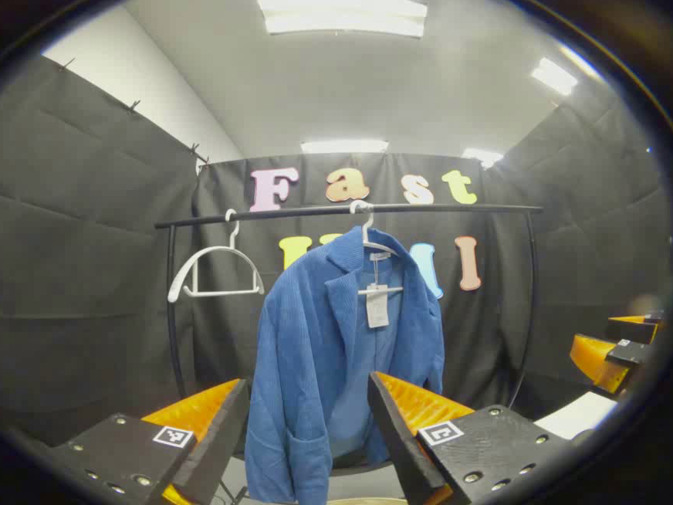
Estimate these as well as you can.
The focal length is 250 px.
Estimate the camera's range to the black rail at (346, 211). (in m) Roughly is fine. approximately 0.5 meters
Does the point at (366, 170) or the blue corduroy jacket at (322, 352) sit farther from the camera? the point at (366, 170)
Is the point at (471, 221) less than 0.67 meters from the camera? no
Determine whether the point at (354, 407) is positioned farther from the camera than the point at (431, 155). no
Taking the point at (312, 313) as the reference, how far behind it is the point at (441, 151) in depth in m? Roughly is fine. approximately 2.4 meters
